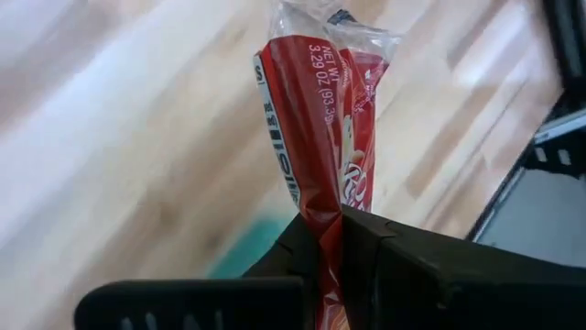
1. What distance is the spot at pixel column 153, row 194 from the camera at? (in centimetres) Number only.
24.0
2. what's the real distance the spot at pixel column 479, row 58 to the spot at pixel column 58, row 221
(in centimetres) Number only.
49.8
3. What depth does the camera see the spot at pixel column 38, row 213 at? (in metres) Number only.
0.205
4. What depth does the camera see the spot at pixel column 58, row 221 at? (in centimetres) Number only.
21.1
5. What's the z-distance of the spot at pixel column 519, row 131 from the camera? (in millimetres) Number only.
467
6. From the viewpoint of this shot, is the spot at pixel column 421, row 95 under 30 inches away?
yes
